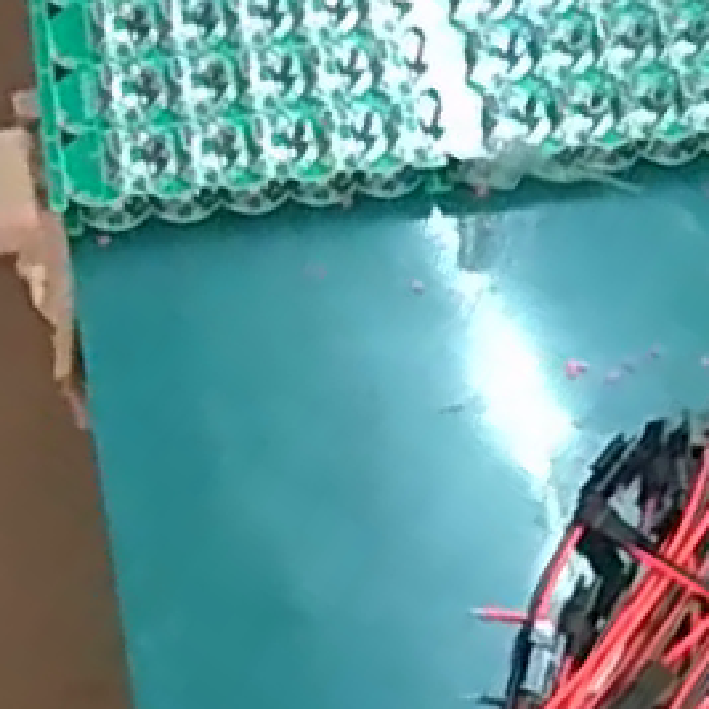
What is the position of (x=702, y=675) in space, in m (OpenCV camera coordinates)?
(0.076, 0.070, 0.336)

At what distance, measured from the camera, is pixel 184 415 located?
0.372 m

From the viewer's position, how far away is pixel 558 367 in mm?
388

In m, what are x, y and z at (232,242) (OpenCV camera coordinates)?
(-0.033, -0.030, 0.403)

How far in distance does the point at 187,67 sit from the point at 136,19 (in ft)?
0.071

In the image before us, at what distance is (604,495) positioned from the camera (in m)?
0.370

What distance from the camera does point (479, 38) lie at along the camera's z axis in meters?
0.420

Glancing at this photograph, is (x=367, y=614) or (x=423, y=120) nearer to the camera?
(x=367, y=614)

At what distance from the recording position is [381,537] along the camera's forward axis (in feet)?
1.190

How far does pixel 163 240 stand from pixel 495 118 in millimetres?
96

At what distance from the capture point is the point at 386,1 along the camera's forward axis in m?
0.423

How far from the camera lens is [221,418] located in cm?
37.3

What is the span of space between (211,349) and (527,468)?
0.085 metres

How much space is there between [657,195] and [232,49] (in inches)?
4.88

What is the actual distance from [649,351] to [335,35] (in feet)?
0.402

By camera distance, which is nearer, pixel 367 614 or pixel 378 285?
pixel 367 614

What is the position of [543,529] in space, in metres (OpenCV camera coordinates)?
(0.046, 0.042, 0.367)

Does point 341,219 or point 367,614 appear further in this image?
point 341,219

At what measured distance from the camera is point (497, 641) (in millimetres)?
355

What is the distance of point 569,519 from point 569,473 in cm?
1.2

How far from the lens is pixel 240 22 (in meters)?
0.415
